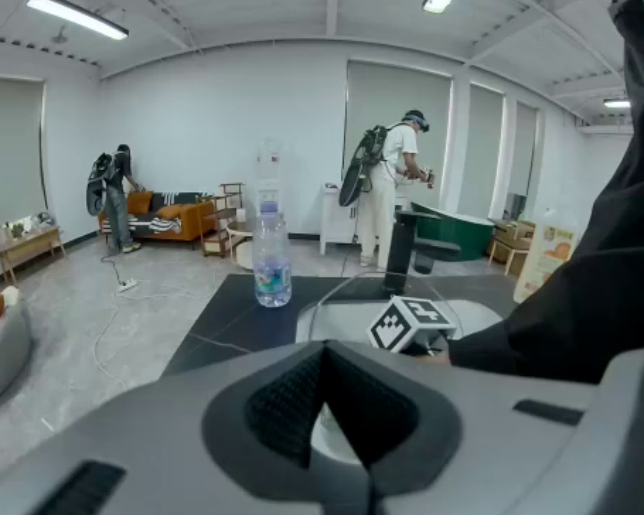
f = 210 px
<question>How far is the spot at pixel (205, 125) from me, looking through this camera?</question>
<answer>226.0 cm</answer>
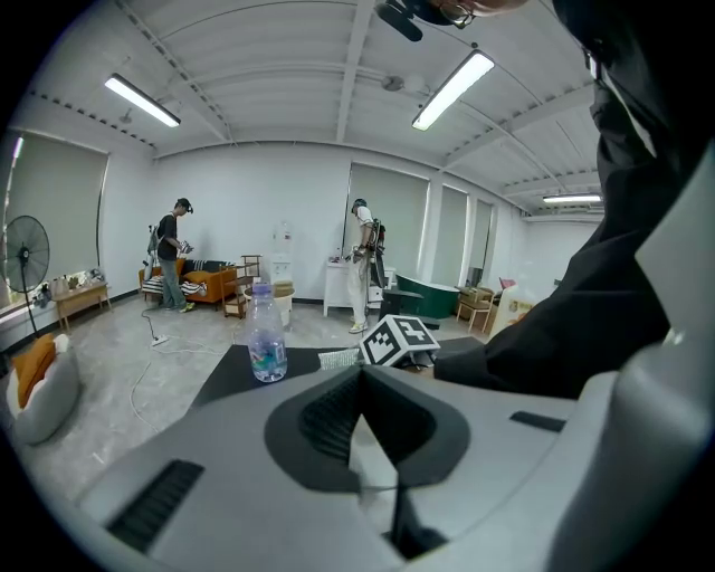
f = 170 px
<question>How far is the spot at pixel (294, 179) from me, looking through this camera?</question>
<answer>227.5 cm</answer>
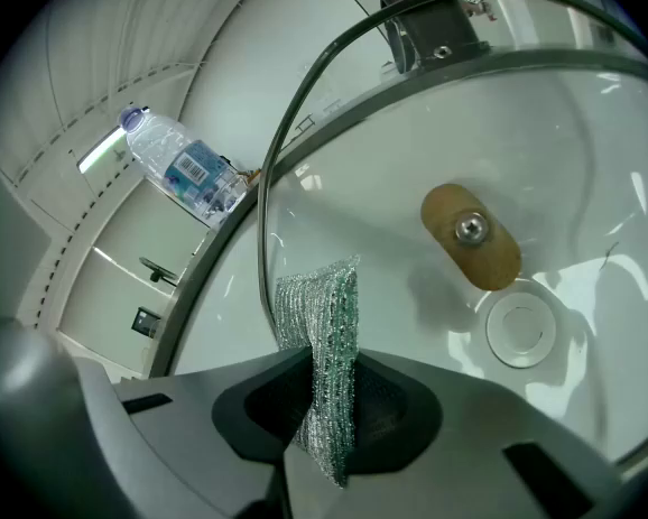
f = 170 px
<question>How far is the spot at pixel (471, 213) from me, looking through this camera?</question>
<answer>6.3 cm</answer>
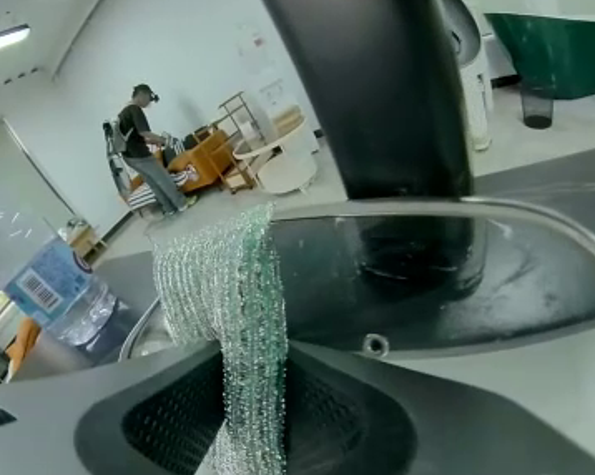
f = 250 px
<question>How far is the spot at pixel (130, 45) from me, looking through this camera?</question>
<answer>193.8 cm</answer>
